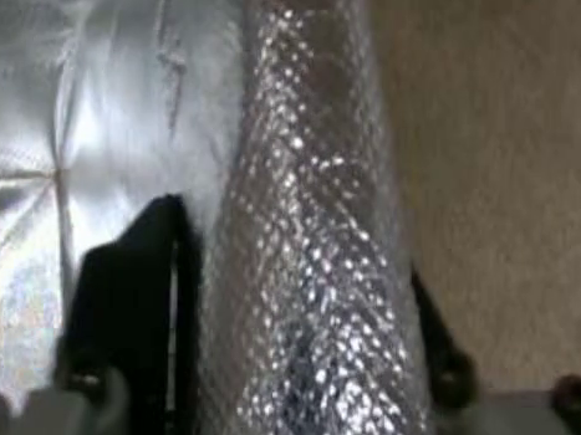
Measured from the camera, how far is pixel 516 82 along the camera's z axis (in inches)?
19.14

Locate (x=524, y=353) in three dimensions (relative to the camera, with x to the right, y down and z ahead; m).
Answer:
(0.141, 0.063, 0.400)

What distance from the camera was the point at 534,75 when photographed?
498 millimetres

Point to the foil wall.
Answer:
(312, 182)

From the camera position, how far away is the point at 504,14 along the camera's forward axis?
0.510 meters

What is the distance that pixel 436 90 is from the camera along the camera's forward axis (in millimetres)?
447

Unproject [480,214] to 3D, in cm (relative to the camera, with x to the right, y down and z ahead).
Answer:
(12.2, -0.1, 42.3)

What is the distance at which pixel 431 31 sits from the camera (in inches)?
18.32

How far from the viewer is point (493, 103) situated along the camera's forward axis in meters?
0.466

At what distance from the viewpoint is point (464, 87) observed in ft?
1.507

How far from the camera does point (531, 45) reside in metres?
0.510
